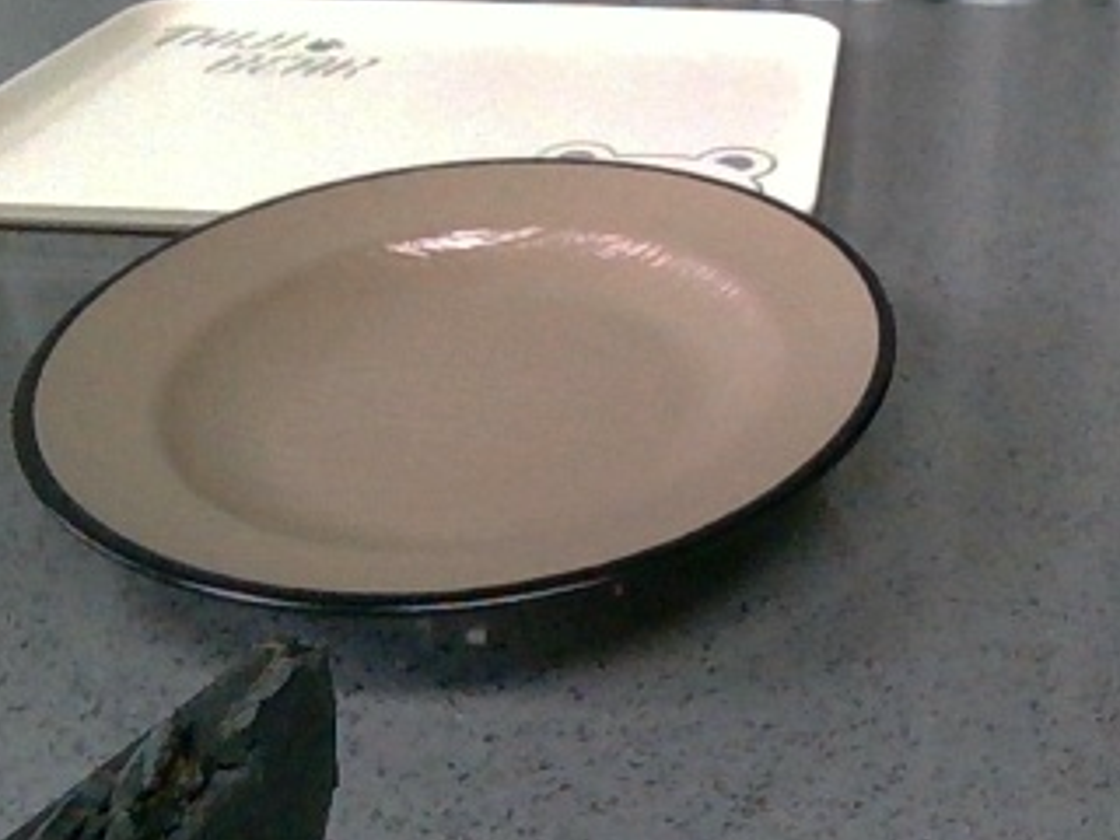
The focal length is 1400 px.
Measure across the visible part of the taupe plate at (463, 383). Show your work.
Actual span ≈ 21.5 cm
Edge pixels: (15, 426), (890, 347)
Span in pixels = √((890 − 15)² + (426 − 347)²) = 879 px
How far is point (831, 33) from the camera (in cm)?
71.1
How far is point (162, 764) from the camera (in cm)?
8.2
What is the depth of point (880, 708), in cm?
31.9
